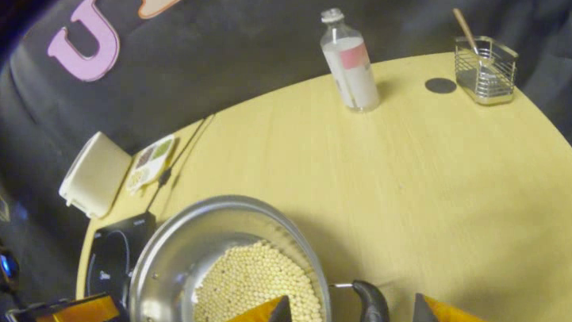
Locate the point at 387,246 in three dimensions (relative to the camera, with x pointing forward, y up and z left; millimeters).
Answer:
(235, -100, -104)

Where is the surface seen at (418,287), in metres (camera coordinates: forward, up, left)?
(0.189, -0.136, -0.122)

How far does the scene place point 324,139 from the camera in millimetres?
393

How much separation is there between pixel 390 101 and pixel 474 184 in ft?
0.73

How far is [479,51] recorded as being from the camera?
278 millimetres

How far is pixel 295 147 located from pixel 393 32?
0.33 meters

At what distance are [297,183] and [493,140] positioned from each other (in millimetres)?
282

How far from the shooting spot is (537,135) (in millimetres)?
223

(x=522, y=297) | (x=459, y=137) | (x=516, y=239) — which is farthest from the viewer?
(x=459, y=137)

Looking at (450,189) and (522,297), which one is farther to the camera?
(450,189)

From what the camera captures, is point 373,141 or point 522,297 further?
point 373,141

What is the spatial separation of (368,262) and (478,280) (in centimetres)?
11.8

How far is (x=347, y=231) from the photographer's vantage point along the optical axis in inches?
10.59

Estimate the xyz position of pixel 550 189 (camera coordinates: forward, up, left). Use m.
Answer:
(0.171, -0.022, -0.298)

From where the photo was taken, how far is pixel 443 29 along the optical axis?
38.6 cm

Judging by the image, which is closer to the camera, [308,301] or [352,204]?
[308,301]

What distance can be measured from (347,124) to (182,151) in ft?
1.30

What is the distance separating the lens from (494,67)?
246mm

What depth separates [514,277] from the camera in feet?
0.47

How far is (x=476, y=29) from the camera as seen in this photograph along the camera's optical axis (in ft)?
1.15

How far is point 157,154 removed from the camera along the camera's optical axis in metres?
0.60

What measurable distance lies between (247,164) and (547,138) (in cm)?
47.5

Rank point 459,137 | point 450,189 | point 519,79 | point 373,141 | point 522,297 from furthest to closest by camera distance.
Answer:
1. point 519,79
2. point 373,141
3. point 459,137
4. point 450,189
5. point 522,297
